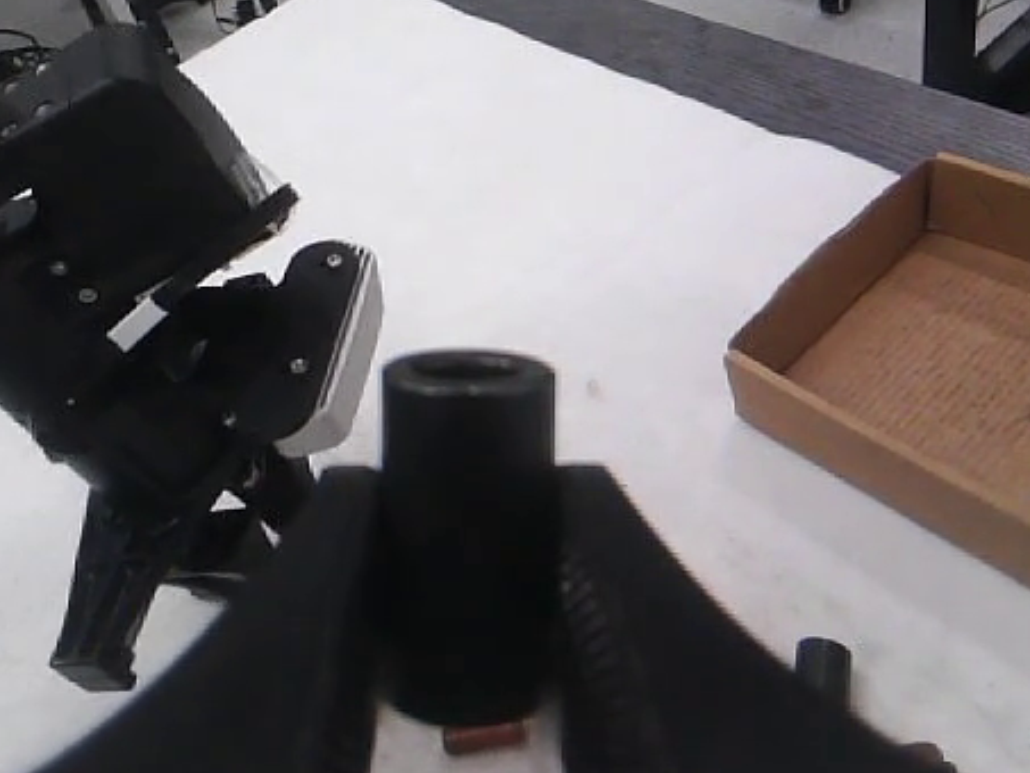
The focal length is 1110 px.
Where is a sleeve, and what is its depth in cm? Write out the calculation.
Location: (471, 430)
Edges: (467, 351), (467, 726)
Apparent span = 726 - 351 = 375 px
True span: about 3.5 cm
Depth = focal length * true span / apparent span = 1110 * 3.5 / 375 = 10.4 cm
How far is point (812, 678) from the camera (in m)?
0.369
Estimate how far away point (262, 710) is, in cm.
7.3
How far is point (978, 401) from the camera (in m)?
0.448
